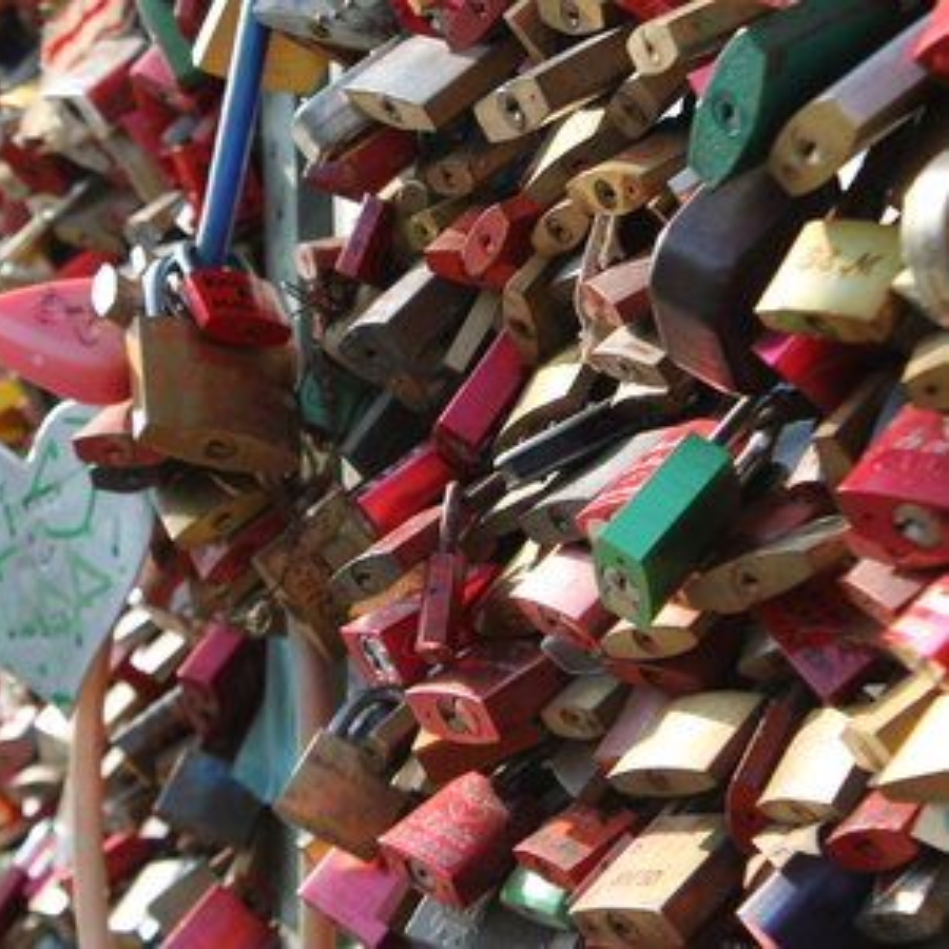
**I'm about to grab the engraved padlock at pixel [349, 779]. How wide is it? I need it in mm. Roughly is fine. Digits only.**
43

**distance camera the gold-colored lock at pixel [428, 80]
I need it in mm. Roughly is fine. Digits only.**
861

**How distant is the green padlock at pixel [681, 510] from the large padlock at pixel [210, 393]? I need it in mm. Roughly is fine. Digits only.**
213

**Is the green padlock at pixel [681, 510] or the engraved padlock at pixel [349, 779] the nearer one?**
green padlock

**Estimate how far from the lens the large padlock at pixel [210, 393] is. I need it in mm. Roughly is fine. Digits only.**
926

